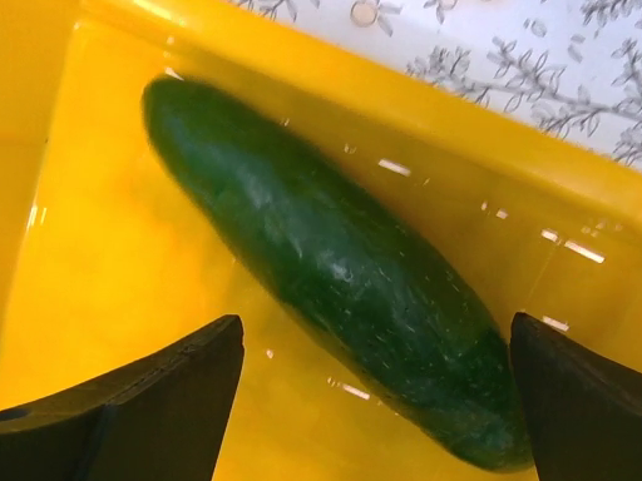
* **distance, fingertips to the dark green cucumber @ (375, 292):** 2 centimeters
